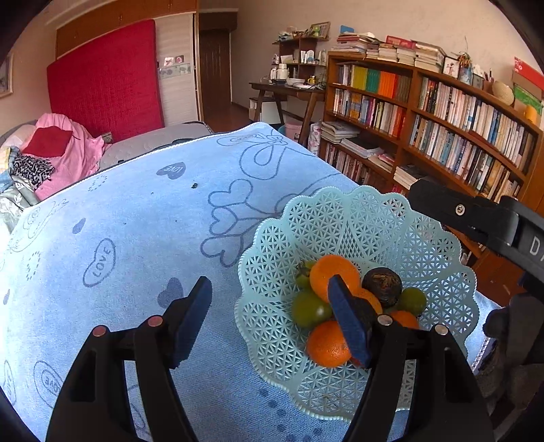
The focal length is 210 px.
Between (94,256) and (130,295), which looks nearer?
(130,295)

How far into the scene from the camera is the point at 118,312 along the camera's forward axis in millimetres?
165

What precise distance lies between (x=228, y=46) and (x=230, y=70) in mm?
698

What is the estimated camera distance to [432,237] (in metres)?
0.171

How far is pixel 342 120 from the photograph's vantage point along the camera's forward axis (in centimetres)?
160.7

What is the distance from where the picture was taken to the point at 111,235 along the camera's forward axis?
0.244m

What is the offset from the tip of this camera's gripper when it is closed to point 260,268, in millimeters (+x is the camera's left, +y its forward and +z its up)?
(8, 45, -2)

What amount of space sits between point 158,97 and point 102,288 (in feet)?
9.937

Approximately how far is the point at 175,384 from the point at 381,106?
1.638m

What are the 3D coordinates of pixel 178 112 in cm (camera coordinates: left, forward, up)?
(140.4, 267.1, 172.5)

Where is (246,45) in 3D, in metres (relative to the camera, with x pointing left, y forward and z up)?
(0.466, 3.039, 3.582)

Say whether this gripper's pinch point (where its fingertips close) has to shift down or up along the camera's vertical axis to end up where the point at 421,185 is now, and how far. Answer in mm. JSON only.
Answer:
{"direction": "up", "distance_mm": 57}

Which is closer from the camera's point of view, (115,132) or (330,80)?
(330,80)

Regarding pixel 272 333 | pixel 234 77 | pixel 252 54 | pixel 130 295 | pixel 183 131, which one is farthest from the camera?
pixel 234 77

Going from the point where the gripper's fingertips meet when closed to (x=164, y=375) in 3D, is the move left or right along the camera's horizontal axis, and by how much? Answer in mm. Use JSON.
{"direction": "left", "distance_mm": 32}

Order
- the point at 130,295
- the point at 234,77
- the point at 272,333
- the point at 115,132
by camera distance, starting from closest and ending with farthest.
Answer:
the point at 272,333
the point at 130,295
the point at 115,132
the point at 234,77

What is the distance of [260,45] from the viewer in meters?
2.620

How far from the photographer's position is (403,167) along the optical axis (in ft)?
3.684

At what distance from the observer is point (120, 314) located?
0.539ft

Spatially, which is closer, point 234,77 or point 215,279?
point 215,279

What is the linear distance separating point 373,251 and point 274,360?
6.15 inches

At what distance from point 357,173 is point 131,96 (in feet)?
9.436

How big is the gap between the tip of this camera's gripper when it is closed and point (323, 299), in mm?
49

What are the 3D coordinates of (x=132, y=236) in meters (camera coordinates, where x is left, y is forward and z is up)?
(0.190, 0.245, -0.017)

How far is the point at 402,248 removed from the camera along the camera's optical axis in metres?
0.196

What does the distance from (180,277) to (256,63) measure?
4038 mm

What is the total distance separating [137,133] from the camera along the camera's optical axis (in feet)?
7.467
